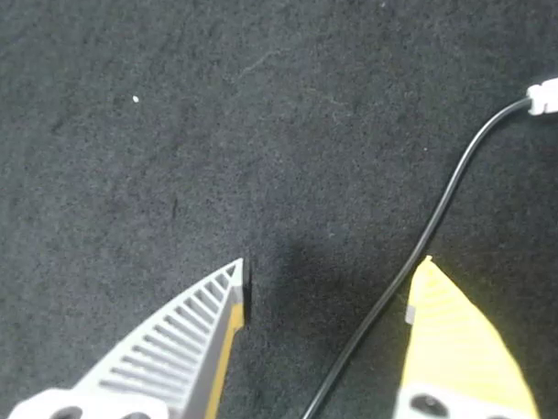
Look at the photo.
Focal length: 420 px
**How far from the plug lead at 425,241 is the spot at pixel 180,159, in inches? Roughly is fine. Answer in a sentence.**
Measured in 3D, the distance from the spot at pixel 180,159 to the plug lead at 425,241 is 3in.

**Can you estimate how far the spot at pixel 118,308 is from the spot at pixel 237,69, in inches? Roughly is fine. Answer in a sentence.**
The straight-line distance between the spot at pixel 237,69 and the spot at pixel 118,308 is 4in.

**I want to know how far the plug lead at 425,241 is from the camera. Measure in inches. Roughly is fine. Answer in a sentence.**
From the lens, the plug lead at 425,241 is about 5in away.

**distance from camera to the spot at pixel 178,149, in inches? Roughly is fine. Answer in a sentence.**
In camera coordinates, the spot at pixel 178,149 has a depth of 6in.

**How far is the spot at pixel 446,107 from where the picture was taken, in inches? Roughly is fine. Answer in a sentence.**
The range from the camera to the spot at pixel 446,107 is 5in.

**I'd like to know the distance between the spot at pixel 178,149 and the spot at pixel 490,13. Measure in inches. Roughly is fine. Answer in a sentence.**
A straight line from the spot at pixel 178,149 to the spot at pixel 490,13 would be 4in long.

